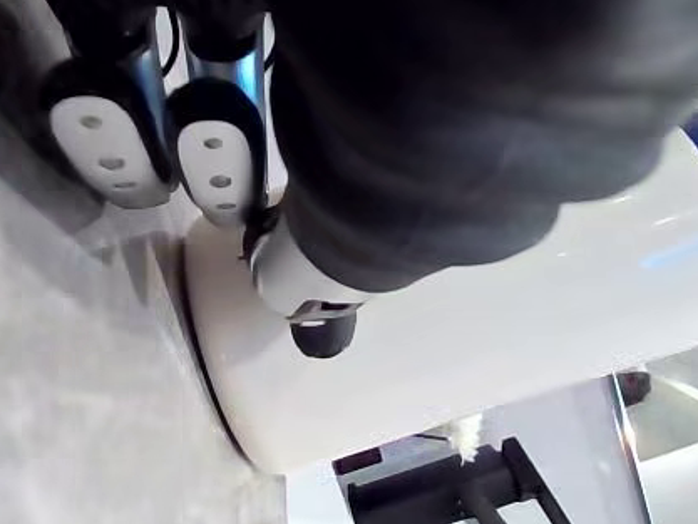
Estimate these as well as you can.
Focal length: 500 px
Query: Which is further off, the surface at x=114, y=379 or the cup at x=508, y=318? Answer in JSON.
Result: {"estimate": "cup at x=508, y=318"}
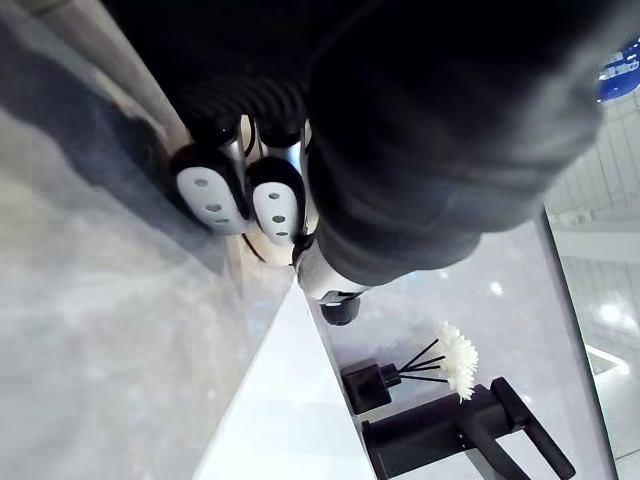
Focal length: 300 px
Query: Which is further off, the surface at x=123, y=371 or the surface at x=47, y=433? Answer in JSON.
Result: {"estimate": "surface at x=123, y=371"}
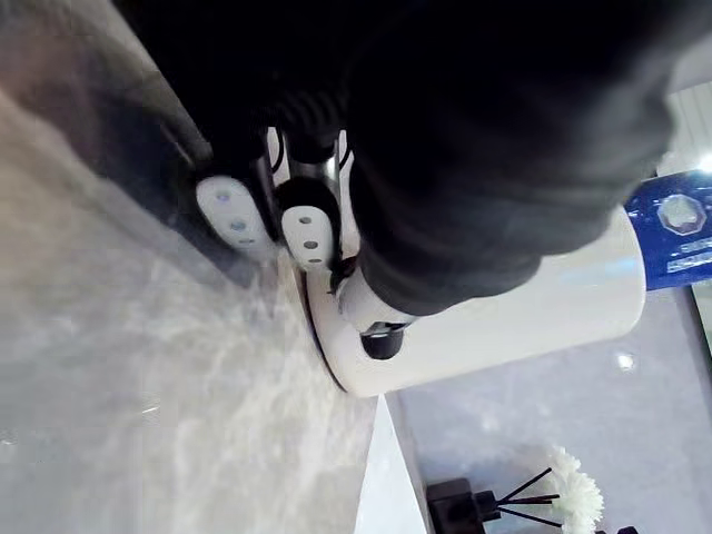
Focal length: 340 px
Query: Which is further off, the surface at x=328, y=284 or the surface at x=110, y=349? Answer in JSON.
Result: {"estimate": "surface at x=328, y=284"}
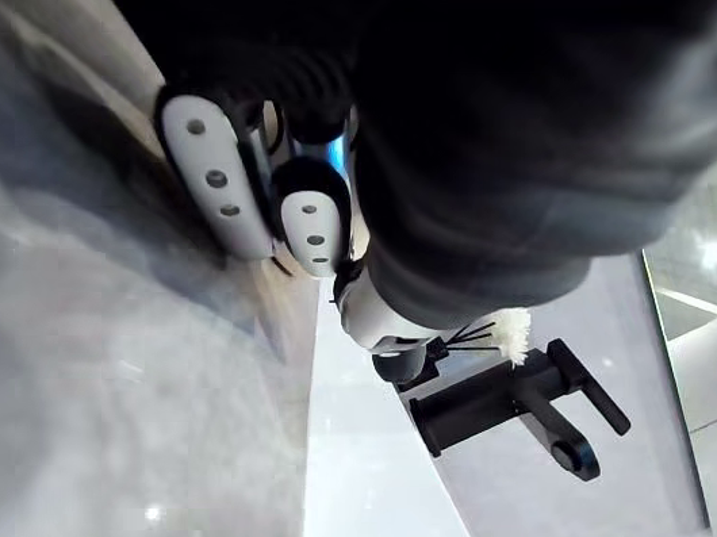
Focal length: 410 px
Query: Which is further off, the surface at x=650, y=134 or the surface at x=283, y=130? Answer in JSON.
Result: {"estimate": "surface at x=283, y=130"}
